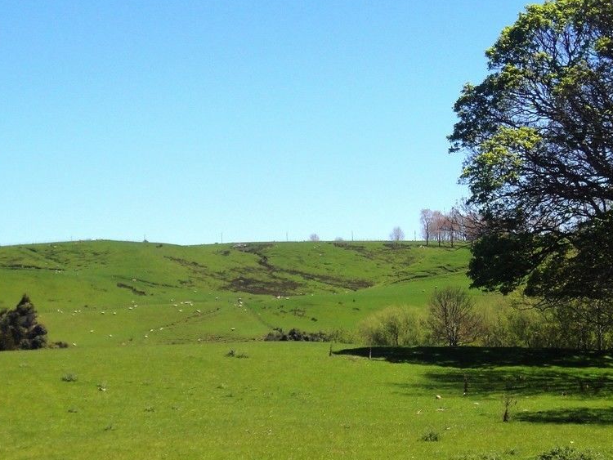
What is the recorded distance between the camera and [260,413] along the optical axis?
33445 mm

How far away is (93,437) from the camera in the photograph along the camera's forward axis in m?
28.3

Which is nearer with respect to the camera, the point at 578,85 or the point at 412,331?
the point at 578,85

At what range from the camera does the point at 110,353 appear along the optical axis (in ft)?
161

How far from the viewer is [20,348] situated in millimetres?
63472

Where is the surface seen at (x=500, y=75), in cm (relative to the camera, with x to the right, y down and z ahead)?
(1173, -940, 5031)

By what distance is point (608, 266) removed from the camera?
3256 cm

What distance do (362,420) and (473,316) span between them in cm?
4440

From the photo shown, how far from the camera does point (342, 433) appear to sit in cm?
2798

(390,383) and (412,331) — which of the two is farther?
(412,331)

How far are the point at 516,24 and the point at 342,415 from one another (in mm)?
29390

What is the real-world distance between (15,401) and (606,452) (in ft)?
79.2

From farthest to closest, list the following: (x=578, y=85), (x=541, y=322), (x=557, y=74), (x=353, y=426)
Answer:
(x=541, y=322), (x=557, y=74), (x=578, y=85), (x=353, y=426)

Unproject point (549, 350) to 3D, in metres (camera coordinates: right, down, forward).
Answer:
(15.46, 7.72, 52.85)

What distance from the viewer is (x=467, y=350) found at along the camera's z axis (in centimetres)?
5255

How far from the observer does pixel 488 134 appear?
169 ft

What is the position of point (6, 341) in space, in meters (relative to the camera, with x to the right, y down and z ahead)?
(-24.09, 9.02, 62.23)

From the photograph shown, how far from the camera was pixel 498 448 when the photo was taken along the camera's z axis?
23.8 metres

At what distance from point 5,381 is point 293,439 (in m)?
17.5

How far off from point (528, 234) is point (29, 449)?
28.8m

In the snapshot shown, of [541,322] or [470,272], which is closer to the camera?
[470,272]

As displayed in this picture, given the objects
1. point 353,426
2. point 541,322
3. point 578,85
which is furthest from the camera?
point 541,322

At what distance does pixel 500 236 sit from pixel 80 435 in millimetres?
27915
